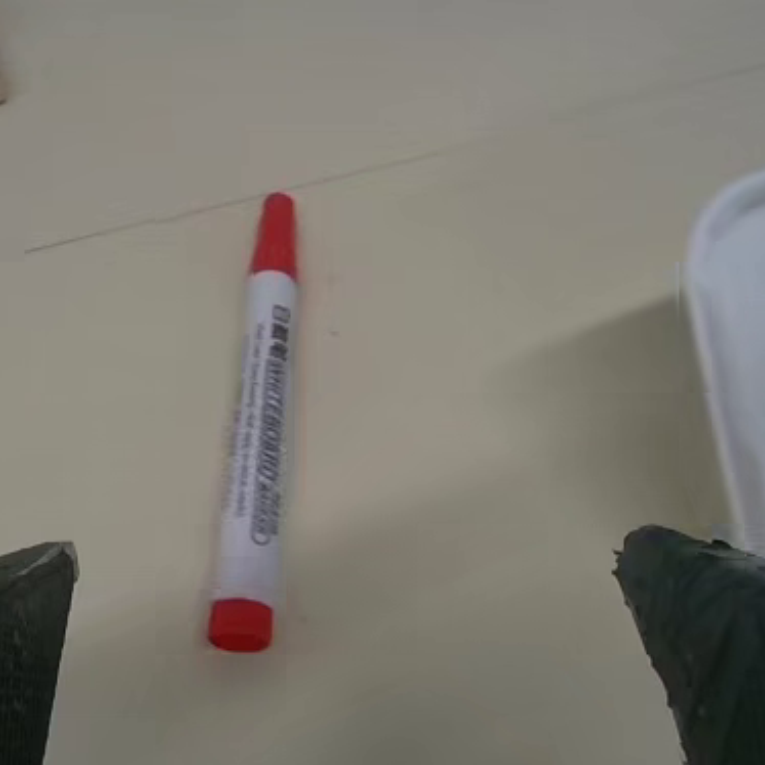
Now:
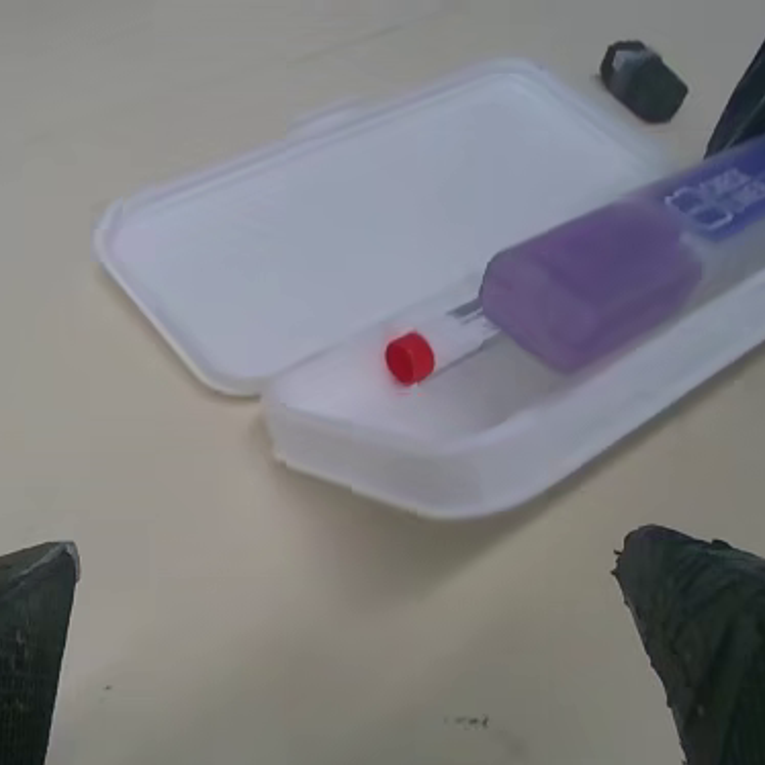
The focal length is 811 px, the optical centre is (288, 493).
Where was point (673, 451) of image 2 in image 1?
out of view
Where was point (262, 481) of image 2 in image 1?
hidden
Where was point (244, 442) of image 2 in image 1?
hidden
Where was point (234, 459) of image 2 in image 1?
hidden
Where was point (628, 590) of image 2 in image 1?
on the gripper
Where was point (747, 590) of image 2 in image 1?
on the gripper
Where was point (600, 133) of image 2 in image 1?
out of view
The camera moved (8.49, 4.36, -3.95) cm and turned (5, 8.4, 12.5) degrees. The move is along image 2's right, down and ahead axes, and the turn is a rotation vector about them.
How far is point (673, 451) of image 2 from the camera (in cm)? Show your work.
Match in image 1: out of view, so can't triangulate
Depth by eye ≈ 22.4 cm
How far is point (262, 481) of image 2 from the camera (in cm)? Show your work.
Match in image 1: hidden, so can't triangulate
Depth by eye ≈ 21.9 cm
